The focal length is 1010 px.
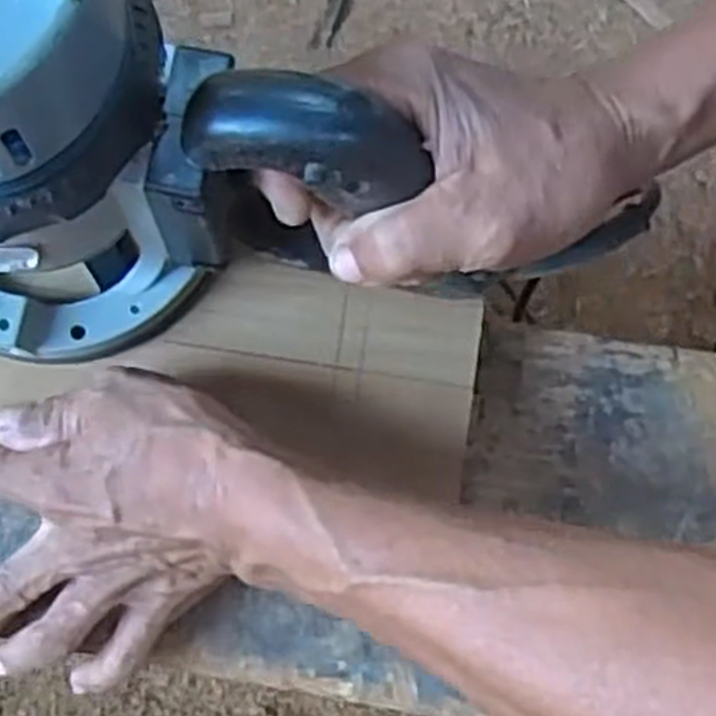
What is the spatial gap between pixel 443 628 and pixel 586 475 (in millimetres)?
175

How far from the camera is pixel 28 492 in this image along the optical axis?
1.310ft

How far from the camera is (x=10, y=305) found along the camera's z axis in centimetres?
40.9

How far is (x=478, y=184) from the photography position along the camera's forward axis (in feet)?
1.117

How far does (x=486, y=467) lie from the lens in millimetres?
477

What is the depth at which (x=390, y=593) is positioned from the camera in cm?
33.3

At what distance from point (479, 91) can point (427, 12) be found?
90.5 cm

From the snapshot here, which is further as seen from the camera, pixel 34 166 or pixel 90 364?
pixel 90 364

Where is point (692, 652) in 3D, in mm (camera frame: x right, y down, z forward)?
(87, 78, 287)

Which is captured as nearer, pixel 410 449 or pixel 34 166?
pixel 34 166

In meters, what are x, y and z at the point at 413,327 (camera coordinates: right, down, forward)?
(0.023, -0.014, 0.451)

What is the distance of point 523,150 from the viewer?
0.341 m

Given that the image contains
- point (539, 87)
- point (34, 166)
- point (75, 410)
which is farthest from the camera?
point (75, 410)

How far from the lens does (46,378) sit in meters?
0.435

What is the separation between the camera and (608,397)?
485 millimetres

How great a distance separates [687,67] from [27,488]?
0.954ft

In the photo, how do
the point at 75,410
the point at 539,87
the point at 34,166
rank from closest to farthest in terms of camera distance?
the point at 34,166 < the point at 539,87 < the point at 75,410

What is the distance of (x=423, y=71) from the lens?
1.134 feet

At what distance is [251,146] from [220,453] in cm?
11.8

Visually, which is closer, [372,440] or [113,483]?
[113,483]

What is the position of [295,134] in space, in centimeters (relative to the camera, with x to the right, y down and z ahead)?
(-2.1, -7.2, 32.2)

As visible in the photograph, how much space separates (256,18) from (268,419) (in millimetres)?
857

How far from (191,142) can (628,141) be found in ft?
0.486
